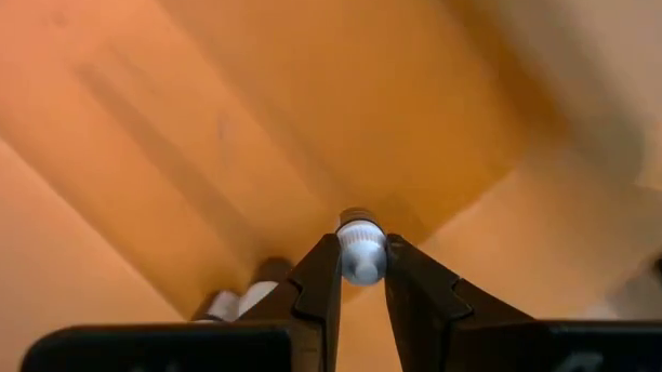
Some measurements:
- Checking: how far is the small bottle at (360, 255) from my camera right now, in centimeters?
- About 9.8cm
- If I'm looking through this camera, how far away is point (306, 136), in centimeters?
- About 14.3cm
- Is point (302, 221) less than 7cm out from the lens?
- No
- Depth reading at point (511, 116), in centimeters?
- About 14.4cm
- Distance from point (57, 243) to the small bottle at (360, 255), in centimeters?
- About 13.6cm
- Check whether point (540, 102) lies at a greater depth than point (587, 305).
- No
